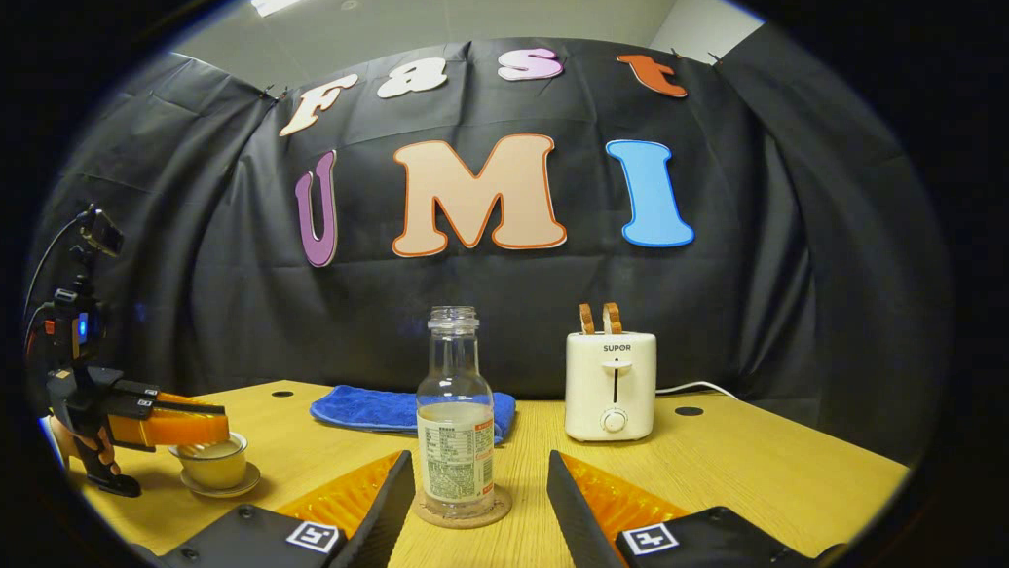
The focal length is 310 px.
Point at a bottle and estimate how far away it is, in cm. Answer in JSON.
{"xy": [452, 396], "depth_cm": 18.6}
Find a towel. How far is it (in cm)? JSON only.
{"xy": [356, 408], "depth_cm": 41.9}
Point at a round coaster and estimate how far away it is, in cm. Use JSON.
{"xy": [500, 511], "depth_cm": 19.5}
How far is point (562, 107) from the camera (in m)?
0.51
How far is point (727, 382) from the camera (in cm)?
47.4
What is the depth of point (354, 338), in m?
0.62
